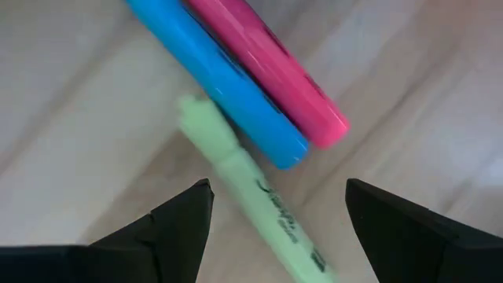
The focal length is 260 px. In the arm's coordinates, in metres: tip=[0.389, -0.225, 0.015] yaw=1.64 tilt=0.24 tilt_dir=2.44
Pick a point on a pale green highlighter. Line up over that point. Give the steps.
Pale green highlighter: at (251, 196)
Where the gripper would land: (272, 182)
Error right in the image ≈ -0.010 m
Error up in the image ≈ -0.004 m
Image right, in the arm's axes = (cos(yaw), sin(yaw)) = (cos(1.64), sin(1.64)) = (-0.069, 0.998)
Image up, in the arm's axes = (-sin(yaw), cos(yaw)) = (-0.998, -0.069)
Move = error right × image right + error up × image up = -0.010 × (-0.069, 0.998) + (-0.004) × (-0.998, -0.069) = (0.005, -0.010) m
Goal = tip + move = (0.389, -0.225) + (0.005, -0.010) = (0.394, -0.235) m
Distance to move = √(0.005² + (-0.010)²) = 0.011 m
Lined up already (within 0.02 m)? 0.011 < 0.02, so yes
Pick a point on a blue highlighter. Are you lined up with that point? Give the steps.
Blue highlighter: at (216, 82)
Where the gripper would land: (272, 182)
Error right in the image ≈ -0.024 m
Error up in the image ≈ 0.044 m
Image right, in the arm's axes = (cos(yaw), sin(yaw)) = (cos(1.64), sin(1.64)) = (-0.069, 0.998)
Image up, in the arm's axes = (-sin(yaw), cos(yaw)) = (-0.998, -0.069)
Move = error right × image right + error up × image up = -0.024 × (-0.069, 0.998) + 0.044 × (-0.998, -0.069) = (-0.042, -0.027) m
Goal = tip + move = (0.389, -0.225) + (-0.042, -0.027) = (0.347, -0.252) m
Distance to move = √((-0.042)² + (-0.027)²) = 0.050 m
Lined up (within 0.02 m)? 0.050 ≥ 0.02, so no
